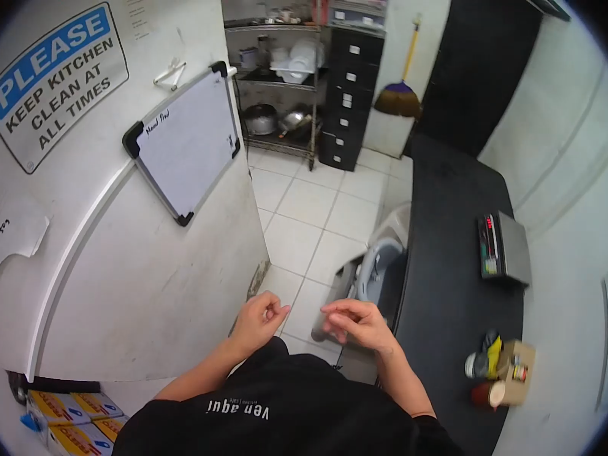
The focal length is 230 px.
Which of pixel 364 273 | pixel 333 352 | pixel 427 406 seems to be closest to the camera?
pixel 427 406

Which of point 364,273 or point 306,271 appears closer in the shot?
point 364,273

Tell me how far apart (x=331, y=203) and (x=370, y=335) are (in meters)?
1.656

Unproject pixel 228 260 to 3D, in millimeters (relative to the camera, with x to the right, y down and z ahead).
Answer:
(-318, 136, 941)

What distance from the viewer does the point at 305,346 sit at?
4.244 ft

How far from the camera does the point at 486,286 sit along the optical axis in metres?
0.738

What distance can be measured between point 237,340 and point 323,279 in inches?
50.76

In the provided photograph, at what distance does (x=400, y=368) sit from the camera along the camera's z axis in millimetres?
319

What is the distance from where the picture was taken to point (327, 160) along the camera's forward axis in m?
2.113

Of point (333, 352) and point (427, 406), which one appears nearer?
point (427, 406)

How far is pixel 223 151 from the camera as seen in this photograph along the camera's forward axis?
59.9 centimetres

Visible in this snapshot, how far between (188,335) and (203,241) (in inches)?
15.84

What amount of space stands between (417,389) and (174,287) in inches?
26.17

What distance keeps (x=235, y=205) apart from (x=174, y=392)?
2.183ft

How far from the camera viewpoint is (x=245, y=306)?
369 mm

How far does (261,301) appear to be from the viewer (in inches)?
14.28

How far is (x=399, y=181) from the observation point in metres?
2.139

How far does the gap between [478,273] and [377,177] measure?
1.477 metres

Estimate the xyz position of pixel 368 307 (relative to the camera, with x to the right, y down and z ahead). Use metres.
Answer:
(0.099, 0.120, 0.329)

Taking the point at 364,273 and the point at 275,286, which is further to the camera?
the point at 275,286

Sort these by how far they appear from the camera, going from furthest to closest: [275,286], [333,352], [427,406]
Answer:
[275,286]
[333,352]
[427,406]

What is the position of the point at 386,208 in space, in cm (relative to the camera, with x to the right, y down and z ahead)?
(71.7, -17.8, 195.3)

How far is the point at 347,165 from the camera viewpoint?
2.095 meters
